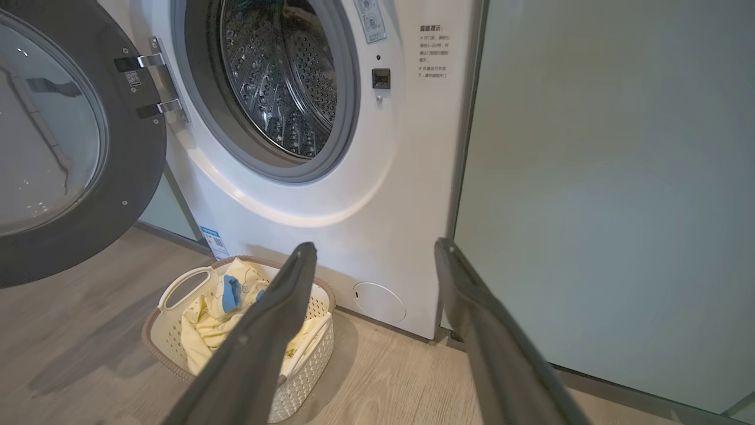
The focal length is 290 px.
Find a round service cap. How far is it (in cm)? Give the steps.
Position in the image: (379, 301)
Edges: (352, 292), (406, 313)
Apparent size = √((406 − 352)² + (313 − 292)²) = 58 px
Actual size ≈ 11.1 cm
Distance from the camera = focal length × actual size ÷ apparent size = 290 × 11.1 ÷ 58 = 55.5 cm
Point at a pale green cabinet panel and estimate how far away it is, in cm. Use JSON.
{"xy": [590, 177], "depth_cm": 28.7}
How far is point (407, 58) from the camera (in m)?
0.29
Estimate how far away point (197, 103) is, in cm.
49.1
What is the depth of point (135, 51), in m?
0.44
